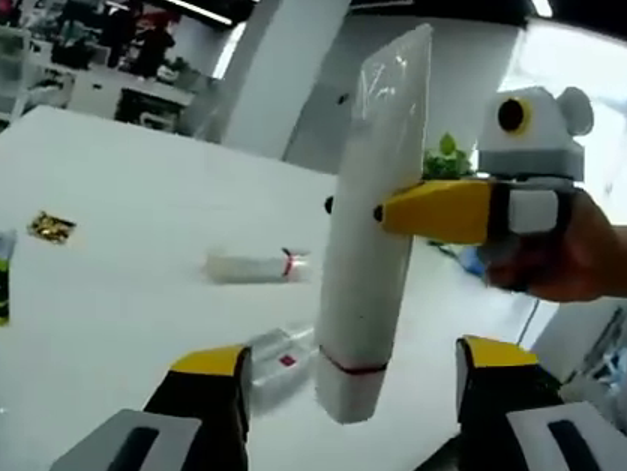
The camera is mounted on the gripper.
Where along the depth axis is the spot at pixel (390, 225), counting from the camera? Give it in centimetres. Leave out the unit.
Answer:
11.3
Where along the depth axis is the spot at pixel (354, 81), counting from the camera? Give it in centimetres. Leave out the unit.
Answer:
325.6
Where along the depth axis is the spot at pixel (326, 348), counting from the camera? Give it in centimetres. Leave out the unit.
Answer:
13.9
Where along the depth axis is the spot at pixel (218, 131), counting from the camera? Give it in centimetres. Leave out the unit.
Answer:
282.3
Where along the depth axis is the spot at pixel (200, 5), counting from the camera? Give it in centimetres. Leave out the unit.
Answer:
394.9
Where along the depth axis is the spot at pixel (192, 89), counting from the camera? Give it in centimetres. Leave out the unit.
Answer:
306.3
